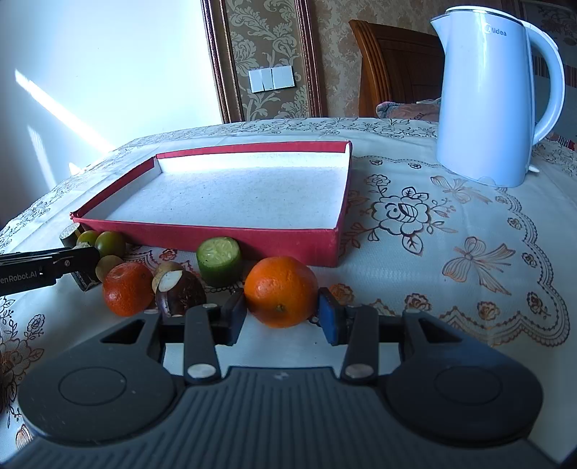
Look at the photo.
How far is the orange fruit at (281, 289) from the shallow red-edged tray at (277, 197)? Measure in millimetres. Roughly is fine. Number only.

174

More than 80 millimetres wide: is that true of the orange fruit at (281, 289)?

no

